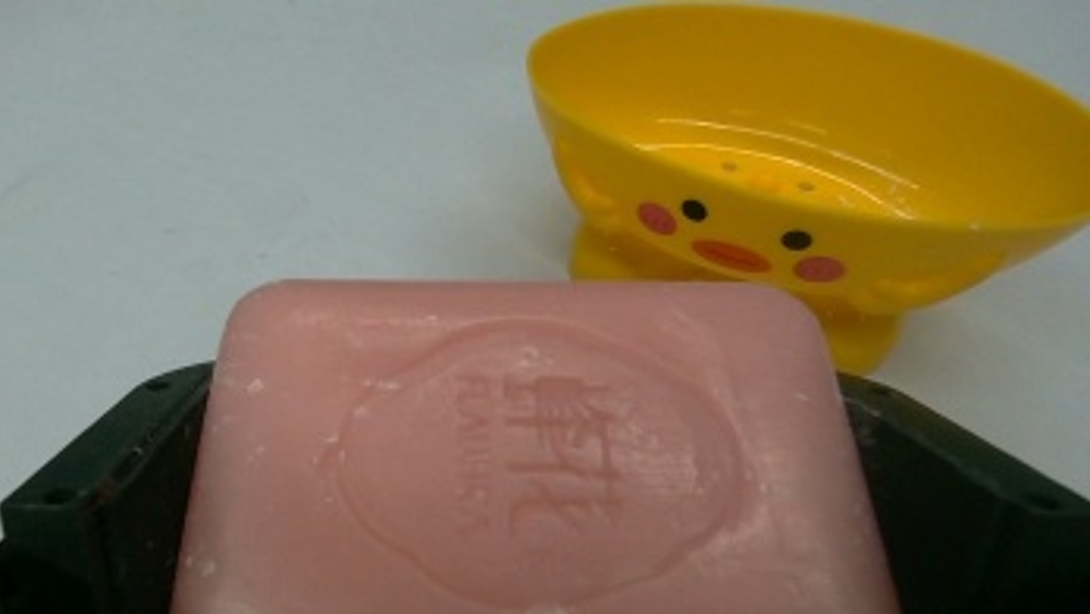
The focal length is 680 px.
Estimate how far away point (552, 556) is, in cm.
6.8
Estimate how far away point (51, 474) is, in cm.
6.7
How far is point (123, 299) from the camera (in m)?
0.210
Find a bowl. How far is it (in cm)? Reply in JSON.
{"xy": [809, 151], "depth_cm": 18.1}
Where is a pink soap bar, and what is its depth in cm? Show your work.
Location: (530, 530)
Endpoints: (192, 504), (866, 504)
Size in the image = 866 - 192 = 674 px
True size: about 7.2 cm
Depth = focal length * true size / size in the image = 680 * 7.2 / 674 = 7.3 cm
